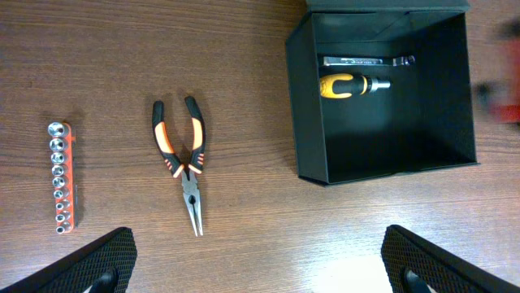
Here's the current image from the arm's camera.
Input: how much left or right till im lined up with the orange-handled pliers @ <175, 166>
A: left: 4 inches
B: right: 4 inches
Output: A
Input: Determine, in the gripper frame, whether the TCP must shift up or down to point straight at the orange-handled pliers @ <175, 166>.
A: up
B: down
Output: B
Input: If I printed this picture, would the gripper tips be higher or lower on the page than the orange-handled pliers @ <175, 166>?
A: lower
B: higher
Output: A
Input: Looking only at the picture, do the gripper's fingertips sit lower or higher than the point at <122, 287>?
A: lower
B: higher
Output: B
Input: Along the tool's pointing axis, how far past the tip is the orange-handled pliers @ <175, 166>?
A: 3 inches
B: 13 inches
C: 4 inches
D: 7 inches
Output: D
